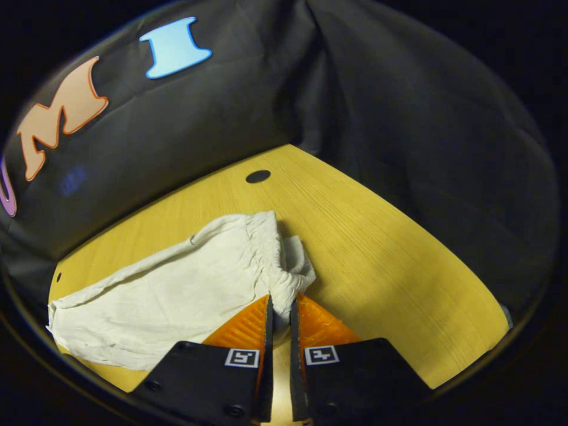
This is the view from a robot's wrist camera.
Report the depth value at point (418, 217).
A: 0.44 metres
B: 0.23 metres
A
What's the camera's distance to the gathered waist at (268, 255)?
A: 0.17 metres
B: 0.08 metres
A
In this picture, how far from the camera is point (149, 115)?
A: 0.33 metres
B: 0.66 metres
A
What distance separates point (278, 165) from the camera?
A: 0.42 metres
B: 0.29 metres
A
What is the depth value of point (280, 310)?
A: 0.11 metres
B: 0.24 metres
A
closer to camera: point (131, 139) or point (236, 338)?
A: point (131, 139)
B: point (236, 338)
B
